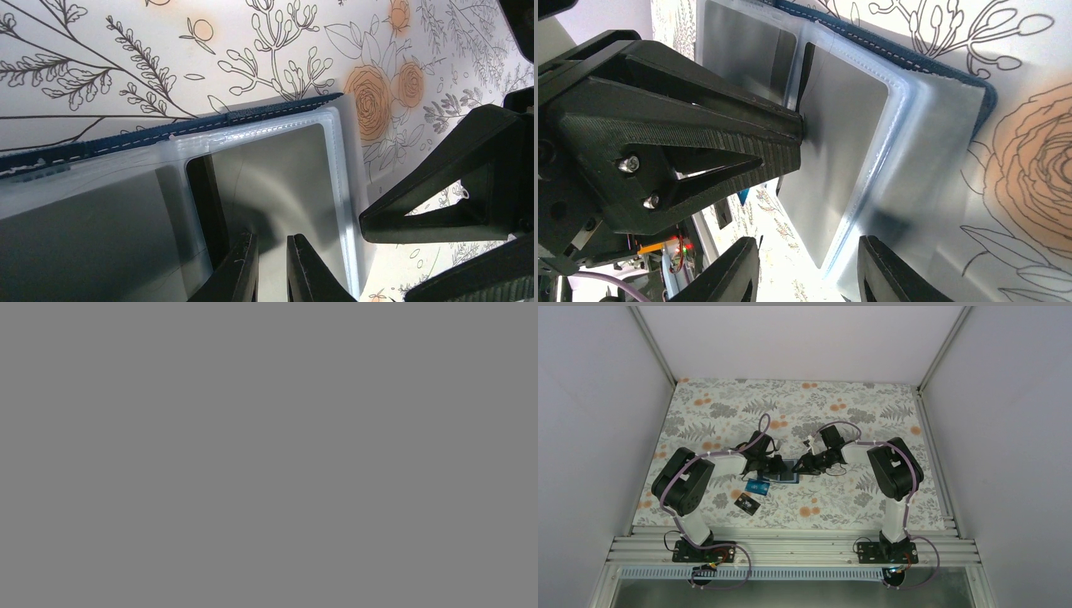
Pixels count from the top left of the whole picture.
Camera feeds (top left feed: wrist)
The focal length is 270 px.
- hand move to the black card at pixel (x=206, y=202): 2.1cm left, 2.0cm up and 0.0cm back
